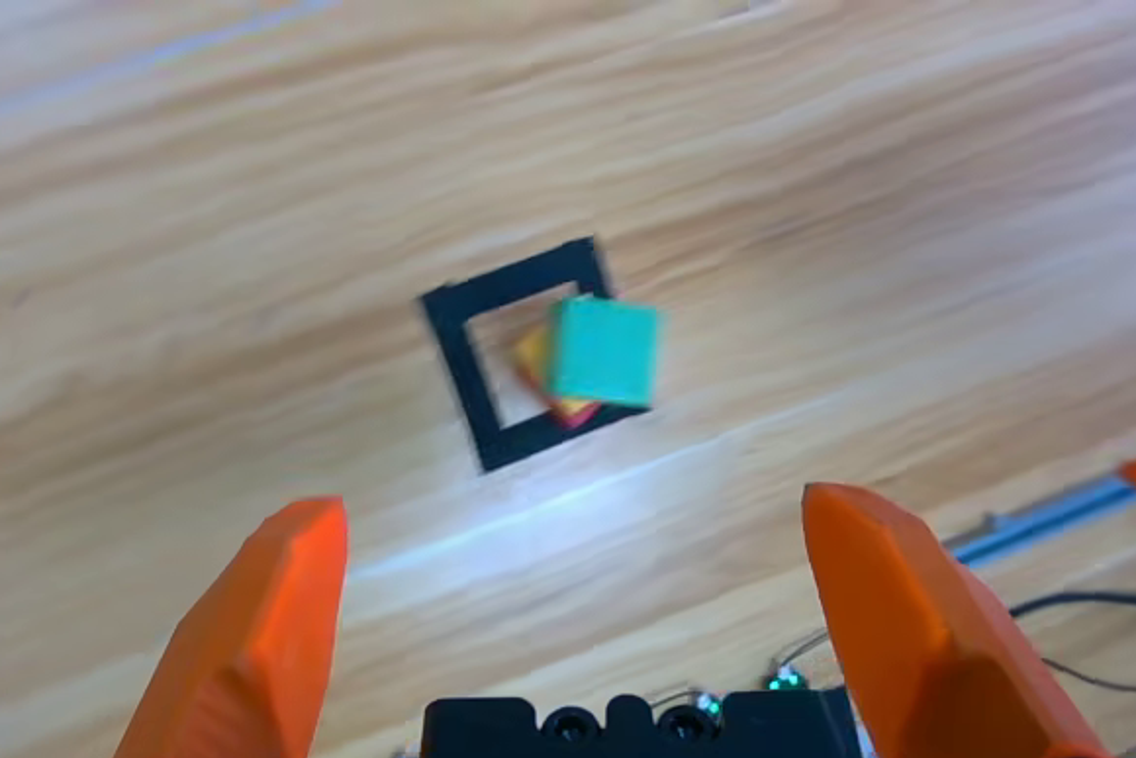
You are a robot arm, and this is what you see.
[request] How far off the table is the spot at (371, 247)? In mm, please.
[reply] It's 0 mm up.
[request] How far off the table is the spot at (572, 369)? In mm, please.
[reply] Its height is 118 mm.
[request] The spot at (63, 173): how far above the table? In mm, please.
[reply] It's 0 mm up.
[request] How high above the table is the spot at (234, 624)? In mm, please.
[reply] Its height is 323 mm.
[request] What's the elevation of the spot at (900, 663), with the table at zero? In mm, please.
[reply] It's 329 mm up.
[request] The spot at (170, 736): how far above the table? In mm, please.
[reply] It's 340 mm up.
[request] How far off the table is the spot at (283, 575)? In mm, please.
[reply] It's 314 mm up.
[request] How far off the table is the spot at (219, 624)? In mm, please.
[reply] It's 322 mm up.
